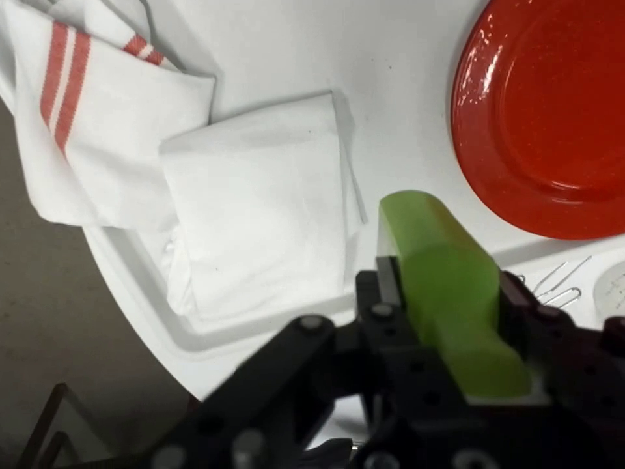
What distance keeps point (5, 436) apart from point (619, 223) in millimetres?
2023

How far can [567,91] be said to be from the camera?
1.212ft

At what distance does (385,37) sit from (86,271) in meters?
1.260

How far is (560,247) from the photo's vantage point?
43.6 centimetres

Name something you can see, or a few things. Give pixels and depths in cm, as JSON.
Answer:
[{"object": "folded cloth", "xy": [260, 208], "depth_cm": 41.0}, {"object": "plate", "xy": [624, 98], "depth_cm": 36.9}]

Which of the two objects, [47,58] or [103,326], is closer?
[47,58]

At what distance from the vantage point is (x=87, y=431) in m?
1.647

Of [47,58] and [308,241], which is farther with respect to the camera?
[308,241]

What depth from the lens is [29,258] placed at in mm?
1374

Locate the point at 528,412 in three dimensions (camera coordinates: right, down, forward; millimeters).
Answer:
(43, 35, 92)

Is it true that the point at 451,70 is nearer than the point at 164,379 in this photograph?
Yes

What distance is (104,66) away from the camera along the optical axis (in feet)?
1.170

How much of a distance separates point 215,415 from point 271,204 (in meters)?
0.323

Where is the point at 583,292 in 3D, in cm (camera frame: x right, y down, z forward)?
(27.7, 6.0, 47.1)

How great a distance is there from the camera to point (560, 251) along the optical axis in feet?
1.427

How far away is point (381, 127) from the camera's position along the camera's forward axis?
39.8cm

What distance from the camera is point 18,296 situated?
1.436 meters

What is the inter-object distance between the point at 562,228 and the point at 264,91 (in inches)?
11.31
